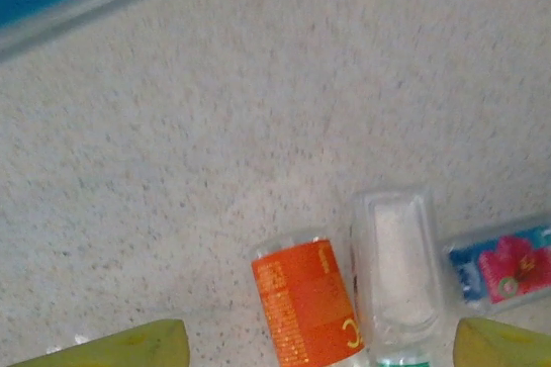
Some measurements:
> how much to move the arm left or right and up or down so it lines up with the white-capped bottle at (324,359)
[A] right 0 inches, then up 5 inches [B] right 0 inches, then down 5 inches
[B] right 0 inches, then down 5 inches
